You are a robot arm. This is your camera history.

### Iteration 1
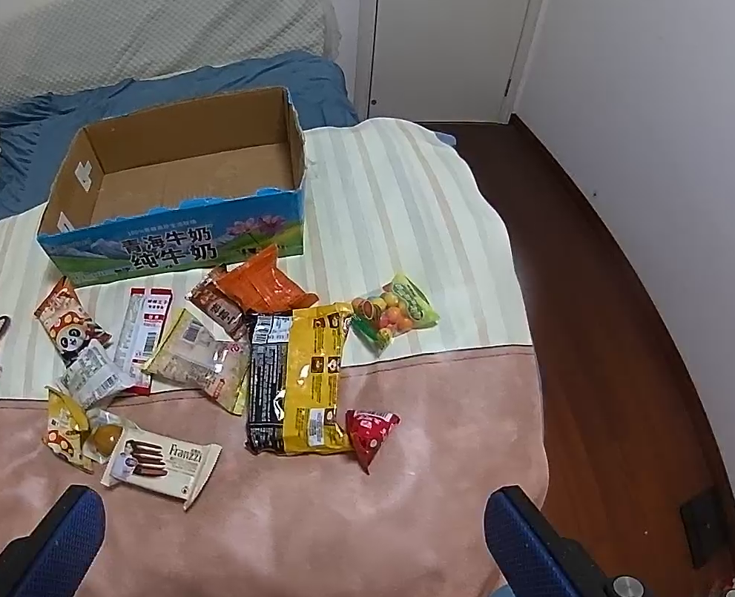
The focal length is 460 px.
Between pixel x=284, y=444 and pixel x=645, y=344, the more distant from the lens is pixel x=645, y=344.
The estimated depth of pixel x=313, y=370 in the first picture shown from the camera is forty-five centimetres.
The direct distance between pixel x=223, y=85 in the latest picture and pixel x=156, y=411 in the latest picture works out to one hundred thirty centimetres.

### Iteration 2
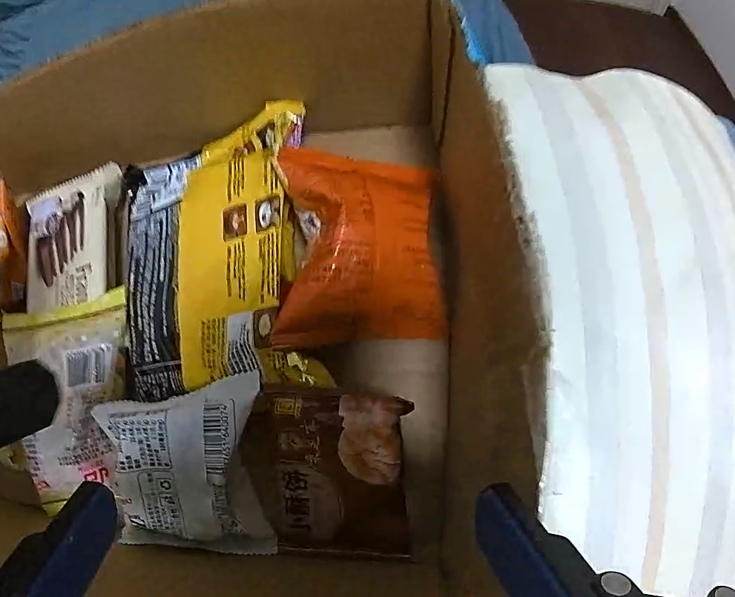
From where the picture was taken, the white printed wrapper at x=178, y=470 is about nineteen centimetres away.
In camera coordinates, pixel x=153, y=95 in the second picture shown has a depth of twenty-three centimetres.
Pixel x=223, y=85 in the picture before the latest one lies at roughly one hundred forty centimetres from the camera.
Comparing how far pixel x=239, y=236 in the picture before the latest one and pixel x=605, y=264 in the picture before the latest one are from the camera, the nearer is pixel x=239, y=236 in the picture before the latest one.
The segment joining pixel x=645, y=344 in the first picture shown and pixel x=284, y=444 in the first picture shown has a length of one hundred sixty-three centimetres.
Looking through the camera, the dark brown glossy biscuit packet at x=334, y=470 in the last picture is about twenty centimetres away.
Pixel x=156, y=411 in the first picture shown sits forty-six centimetres from the camera.
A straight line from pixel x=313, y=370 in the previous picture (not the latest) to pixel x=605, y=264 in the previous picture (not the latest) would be one hundred seventy-one centimetres long.
